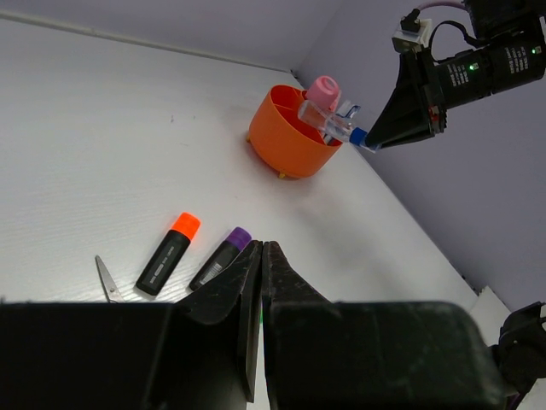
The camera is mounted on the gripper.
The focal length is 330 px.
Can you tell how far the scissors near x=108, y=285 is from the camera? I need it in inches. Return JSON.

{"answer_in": 12.0}

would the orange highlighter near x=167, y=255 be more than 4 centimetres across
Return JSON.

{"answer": false}

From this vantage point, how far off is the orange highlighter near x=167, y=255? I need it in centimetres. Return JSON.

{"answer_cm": 34.1}

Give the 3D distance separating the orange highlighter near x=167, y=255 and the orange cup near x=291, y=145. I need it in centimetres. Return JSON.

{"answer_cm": 26.6}

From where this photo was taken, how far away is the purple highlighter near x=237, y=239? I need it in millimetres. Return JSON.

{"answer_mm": 404}

